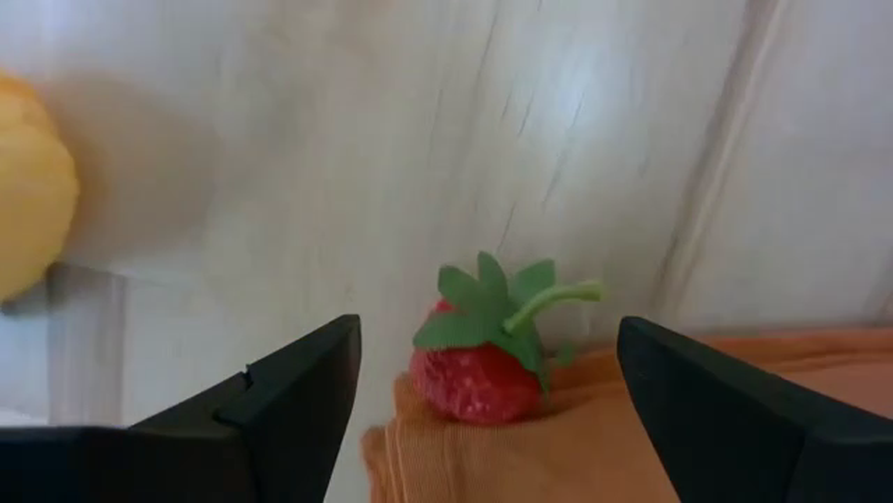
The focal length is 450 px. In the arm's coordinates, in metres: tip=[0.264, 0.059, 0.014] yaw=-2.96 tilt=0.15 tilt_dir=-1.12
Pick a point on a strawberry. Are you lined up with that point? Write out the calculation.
Strawberry: at (480, 366)
Where the gripper would land: (492, 334)
Error right in the image ≈ -0.003 m
Error up in the image ≈ -0.002 m
Image right, in the arm's axes = (cos(yaw), sin(yaw)) = (cos(-2.96), sin(-2.96)) = (-0.984, -0.181)
Image up, in the arm's axes = (-sin(yaw), cos(yaw)) = (0.181, -0.984)
Move = error right × image right + error up × image up = -0.003 × (-0.984, -0.181) + (-0.002) × (0.181, -0.984) = (0.003, 0.003) m
Target = tip + move = (0.264, 0.059) + (0.003, 0.003) = (0.267, 0.062) m
Distance to move = √(0.003² + 0.003²) = 0.004 m
Lined up (within 0.02 m)? 0.004 < 0.02, so yes
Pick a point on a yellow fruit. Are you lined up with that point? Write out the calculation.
Yellow fruit: at (28, 182)
Where the gripper would land: (492, 334)
Error right in the image ≈ -0.097 m
Error up in the image ≈ 0.038 m
Image right, in the arm's axes = (cos(yaw), sin(yaw)) = (cos(-2.96), sin(-2.96)) = (-0.984, -0.181)
Image up, in the arm's axes = (-sin(yaw), cos(yaw)) = (0.181, -0.984)
Move = error right × image right + error up × image up = -0.097 × (-0.984, -0.181) + 0.038 × (0.181, -0.984) = (0.102, -0.020) m
Target = tip + move = (0.264, 0.059) + (0.102, -0.020) = (0.366, 0.039) m
Distance to move = √(0.102² + (-0.020)²) = 0.104 m
Lined up (within 0.02 m)? 0.104 ≥ 0.02, so no
